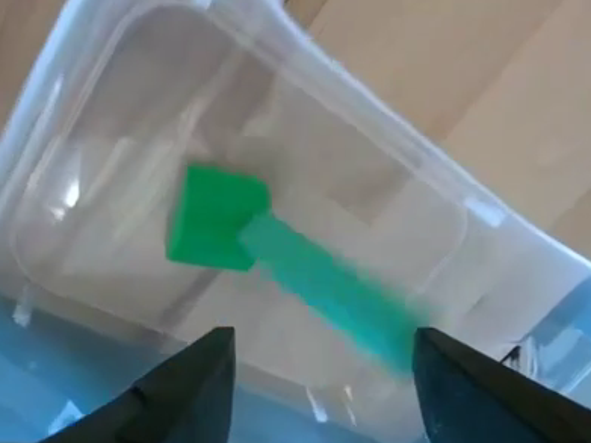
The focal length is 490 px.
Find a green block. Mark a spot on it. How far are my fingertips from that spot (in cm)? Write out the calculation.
Where the fingertips would meet: pixel (333, 353), depth ≈ 11.0 cm
Green block: pixel (225, 197), depth ≈ 18.0 cm
Ahead = object depth − fingertip depth = 18.0 − 11.0 = 7.0 cm
Right of the fingertips ≈ -3.3 cm
Down from the fingertips ≈ -4.5 cm
Straight-line distance = √(ahead² + right² + down²) = √(7.0² + (-3.3)² + (-4.5)²) = 9.0 cm
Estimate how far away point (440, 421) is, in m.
0.091
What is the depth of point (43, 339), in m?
0.185
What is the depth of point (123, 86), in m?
0.164
